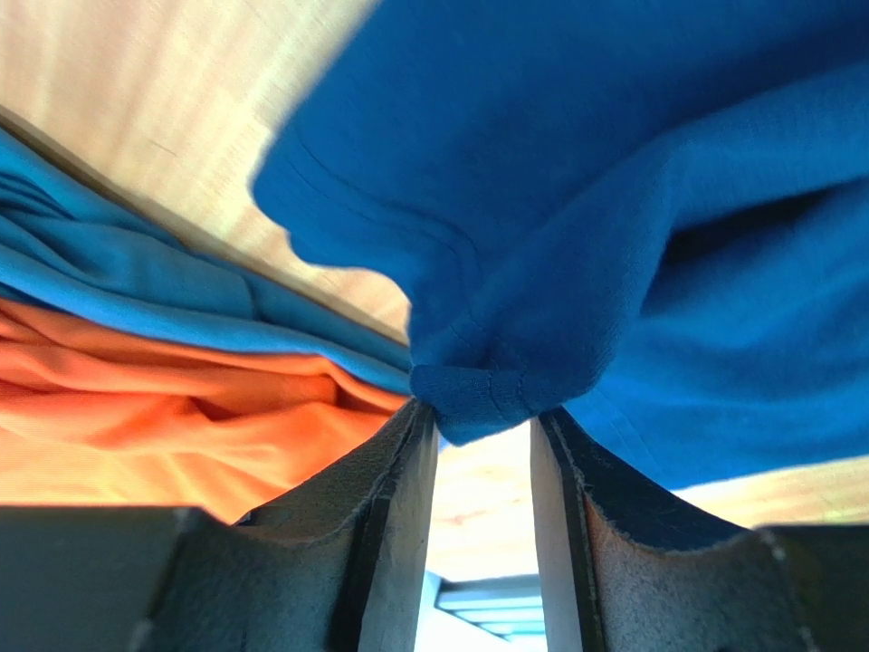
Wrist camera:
To set a sponge in the same half of the image as the part of the orange t-shirt seen at (66, 413), should the robot put it in the left or right half? Left
Is the orange t-shirt seen at (66, 413) neither right of the centre nor in the exact middle of the photo? Yes
